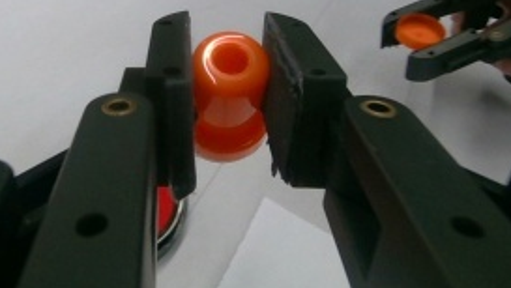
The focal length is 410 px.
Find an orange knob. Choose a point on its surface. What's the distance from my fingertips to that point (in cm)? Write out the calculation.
Where the fingertips would meet: pixel (216, 68), depth ≈ 10.8 cm
Orange knob: pixel (229, 57), depth ≈ 9.9 cm
Ahead = object depth − fingertip depth = 9.9 − 10.8 = -0.9 cm
Right of the fingertips ≈ 0.3 cm
Down from the fingertips ≈ -0.2 cm
Distance = √(ahead² + right² + down²) = √((-0.9)² + 0.3² + (-0.2)²) = 1.0 cm
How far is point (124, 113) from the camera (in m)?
0.072
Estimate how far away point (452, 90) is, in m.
0.332
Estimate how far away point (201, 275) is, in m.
0.193
